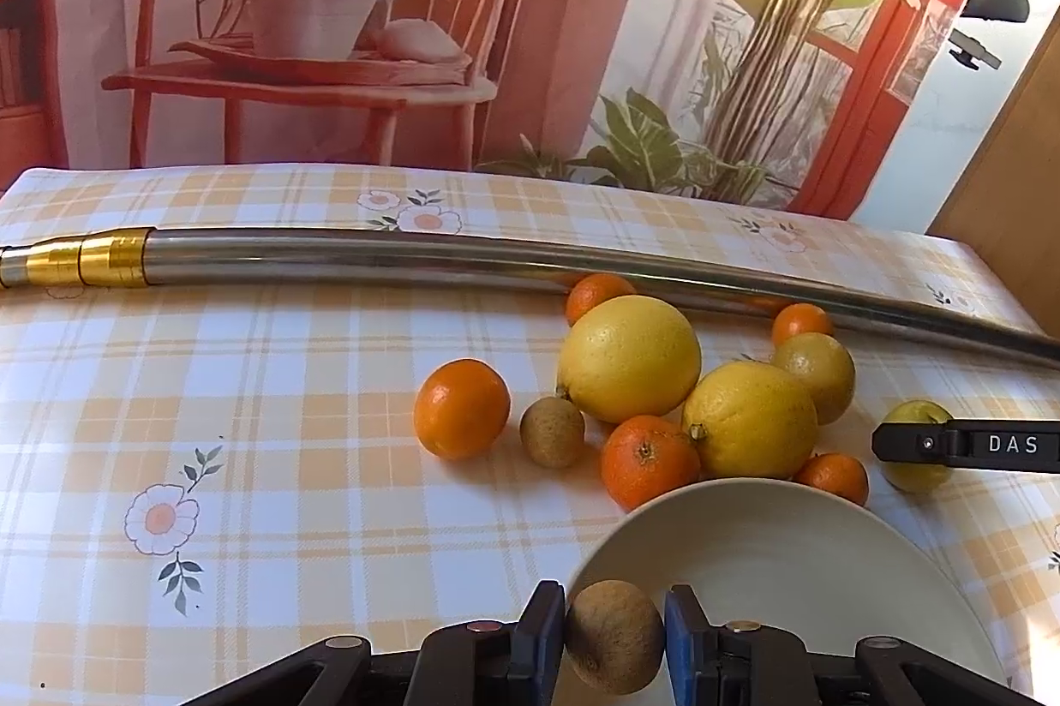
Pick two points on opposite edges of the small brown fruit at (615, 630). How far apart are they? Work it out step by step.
Actual span ≈ 2.7 cm
Endpoints: (615, 579), (615, 696)
Apparent span = 696 − 579 = 117 px
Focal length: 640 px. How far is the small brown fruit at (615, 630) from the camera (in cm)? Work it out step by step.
Distance = focal length × actual span ÷ apparent span = 640 × 2.7 ÷ 117 = 14.8 cm
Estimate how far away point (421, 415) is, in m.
0.24
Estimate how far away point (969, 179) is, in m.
0.61
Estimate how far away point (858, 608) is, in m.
0.26
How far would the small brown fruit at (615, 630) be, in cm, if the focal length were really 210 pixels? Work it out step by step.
Distance = focal length × actual span ÷ apparent span = 210 × 2.7 ÷ 117 = 4.8 cm
